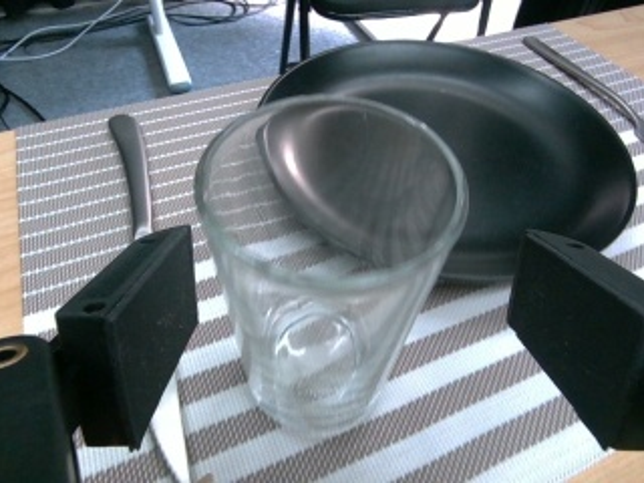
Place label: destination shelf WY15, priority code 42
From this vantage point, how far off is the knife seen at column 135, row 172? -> It's about 0.24 m away.
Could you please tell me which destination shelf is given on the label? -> The destination shelf given on the label is WY15.
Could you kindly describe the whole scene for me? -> A place setting is laid out on a grey and white striped placemat on a wooden table, with a dark round plate, an empty clear glass and metal cutlery. The black jaws of a gripper are open on either side of the glass. In the background there are chair or furniture legs and some cables on a bluish-grey floor.
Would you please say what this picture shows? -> The picture shows a clear drinking glass between two black gripper jaws, with a dark plate and cutlery on a striped placemat.
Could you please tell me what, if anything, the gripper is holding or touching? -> The gripper does not appear to be holding or touching anything, as its jaws are open on either side of a clear glass.
